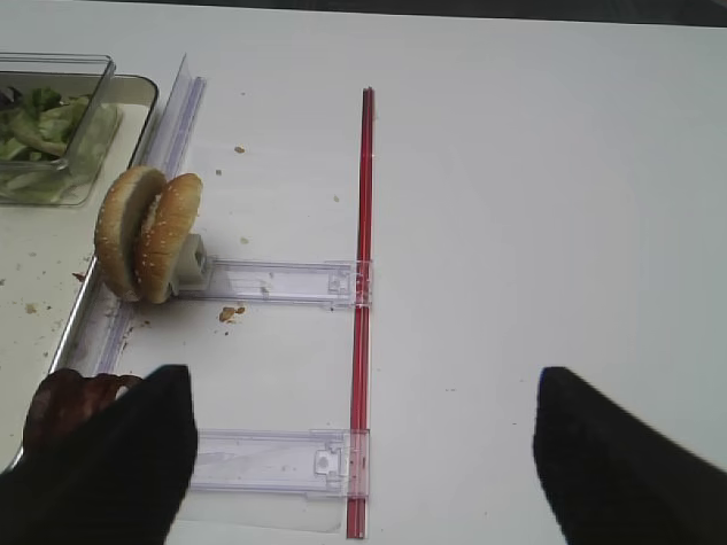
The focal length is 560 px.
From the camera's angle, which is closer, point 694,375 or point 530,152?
point 694,375

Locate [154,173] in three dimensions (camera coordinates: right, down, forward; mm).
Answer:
(-134, -63, 359)

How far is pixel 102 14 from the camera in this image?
60.5 centimetres

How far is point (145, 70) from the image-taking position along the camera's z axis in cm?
55.0

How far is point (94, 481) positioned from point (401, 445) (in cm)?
27.9

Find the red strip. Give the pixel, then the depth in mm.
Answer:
(363, 312), 397 mm

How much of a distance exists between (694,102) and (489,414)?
405mm

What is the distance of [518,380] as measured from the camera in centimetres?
37.1

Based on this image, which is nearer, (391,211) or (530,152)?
(391,211)

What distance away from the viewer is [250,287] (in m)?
0.405

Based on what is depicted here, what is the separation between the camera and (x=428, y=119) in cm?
52.2

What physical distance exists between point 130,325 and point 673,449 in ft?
1.188

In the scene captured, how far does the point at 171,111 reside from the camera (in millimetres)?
509

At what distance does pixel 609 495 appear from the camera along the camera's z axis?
0.089m

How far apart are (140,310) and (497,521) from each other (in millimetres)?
265

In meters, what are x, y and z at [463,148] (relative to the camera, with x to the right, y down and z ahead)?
(0.090, -0.111, 0.500)

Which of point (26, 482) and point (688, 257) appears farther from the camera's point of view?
point (688, 257)

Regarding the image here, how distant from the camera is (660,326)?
15.68 inches
